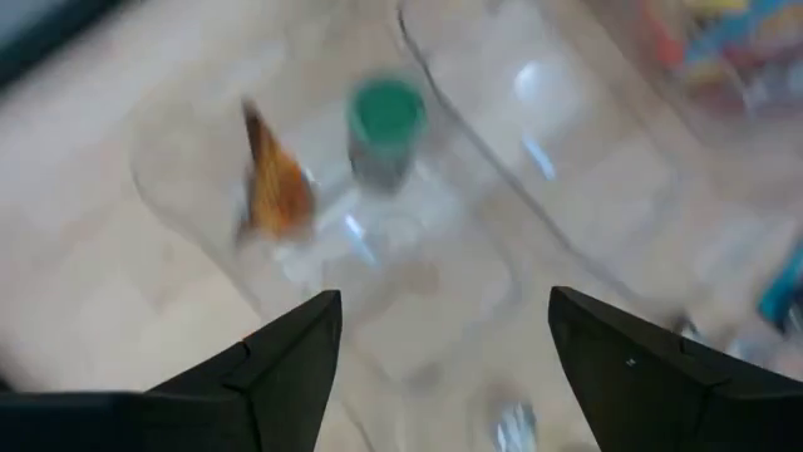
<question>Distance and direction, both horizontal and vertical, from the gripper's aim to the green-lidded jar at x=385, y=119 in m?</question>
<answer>The offset is 0.021 metres left and 0.036 metres up.</answer>
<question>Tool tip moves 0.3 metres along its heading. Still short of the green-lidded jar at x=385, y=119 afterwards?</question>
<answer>No.</answer>
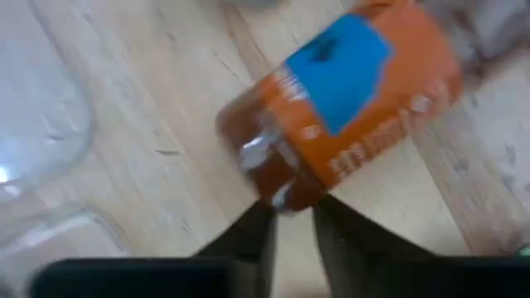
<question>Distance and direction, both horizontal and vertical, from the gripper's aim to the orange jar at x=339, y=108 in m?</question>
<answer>The offset is 0.012 metres right and 0.040 metres up.</answer>
